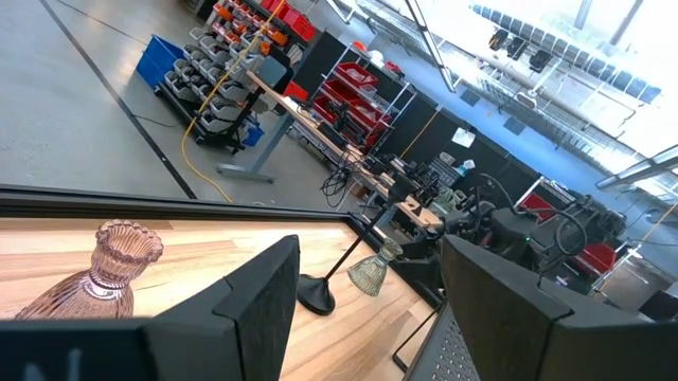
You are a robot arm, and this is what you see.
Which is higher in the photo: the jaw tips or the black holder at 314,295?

The jaw tips

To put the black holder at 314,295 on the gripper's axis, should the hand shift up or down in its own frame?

Down

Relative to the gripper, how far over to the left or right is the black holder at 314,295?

Left 48 millimeters

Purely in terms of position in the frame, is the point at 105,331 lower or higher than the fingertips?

Lower

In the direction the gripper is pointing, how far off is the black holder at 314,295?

286 millimeters

